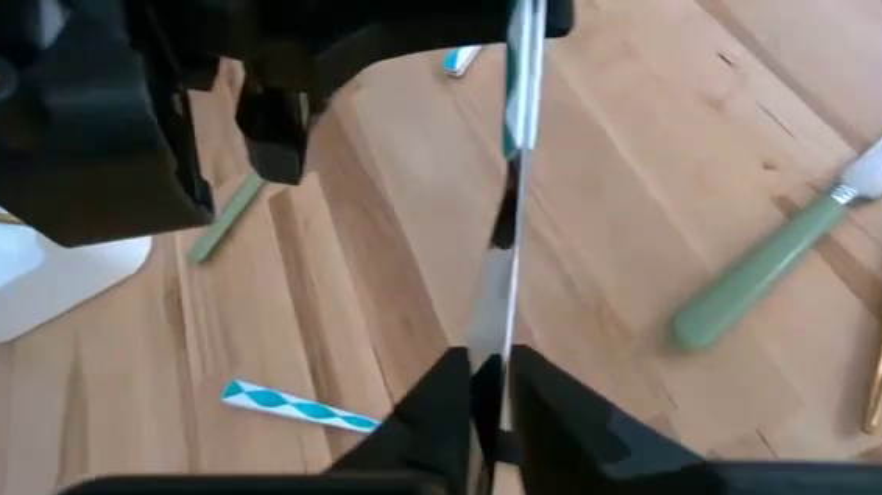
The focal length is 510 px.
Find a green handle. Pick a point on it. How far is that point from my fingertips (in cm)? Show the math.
Where the fingertips would meet: at (489, 367), depth ≈ 10.9 cm
Green handle: at (720, 304), depth ≈ 23.1 cm
Forward = object depth − fingertip depth = 23.1 − 10.9 = 12.2 cm
Right of the fingertips ≈ 11.8 cm
Down from the fingertips ≈ -0.8 cm
Distance = √(forward² + right² + down²) = √(12.2² + 11.8² + (-0.8)²) = 17.0 cm
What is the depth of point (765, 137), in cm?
26.1
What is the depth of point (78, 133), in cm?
8.6
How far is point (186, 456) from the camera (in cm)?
32.2
